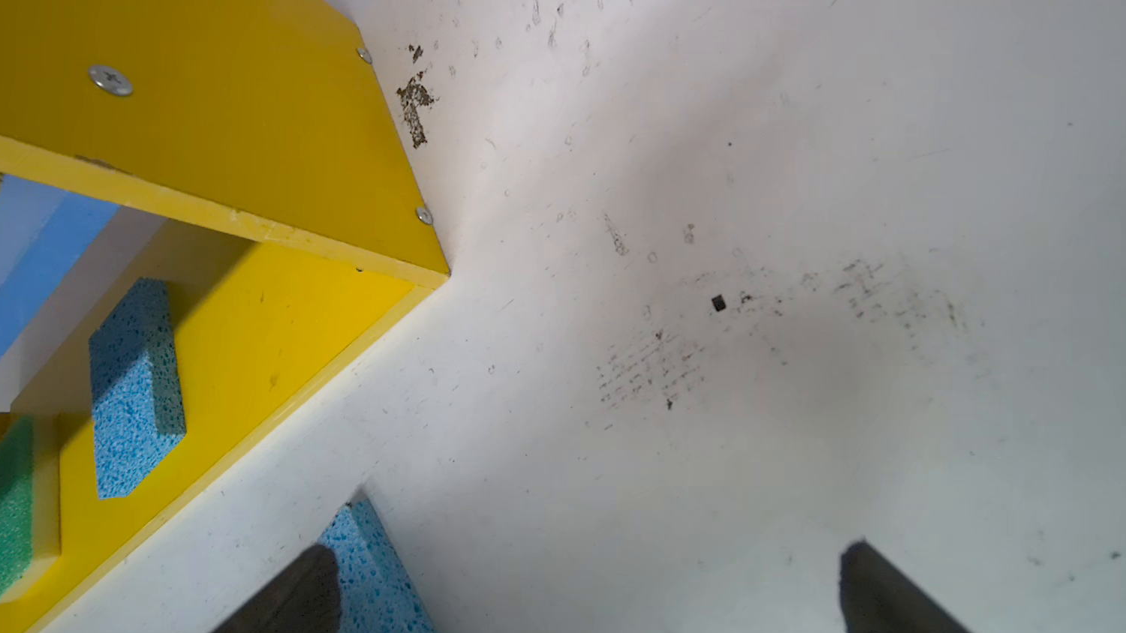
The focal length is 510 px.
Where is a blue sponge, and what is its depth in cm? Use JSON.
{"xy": [139, 421], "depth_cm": 32.8}
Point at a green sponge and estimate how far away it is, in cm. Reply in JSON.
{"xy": [19, 505], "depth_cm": 37.7}
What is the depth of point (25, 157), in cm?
12.5
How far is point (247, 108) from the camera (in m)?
0.202
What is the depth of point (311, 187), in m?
0.208
